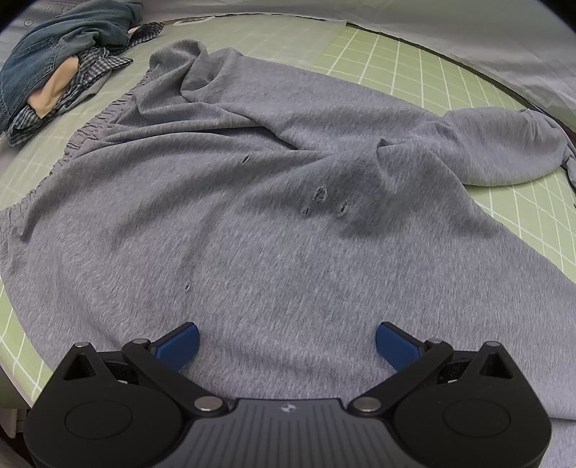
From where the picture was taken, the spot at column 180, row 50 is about 20.5 cm away.
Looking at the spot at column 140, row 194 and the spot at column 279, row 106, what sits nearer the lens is the spot at column 140, row 194.
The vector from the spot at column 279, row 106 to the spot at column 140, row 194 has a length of 13.3 cm.
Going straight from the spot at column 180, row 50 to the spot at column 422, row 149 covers 26.3 cm.
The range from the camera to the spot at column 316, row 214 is 16.5 cm.
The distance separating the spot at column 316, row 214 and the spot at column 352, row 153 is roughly 4.4 cm.
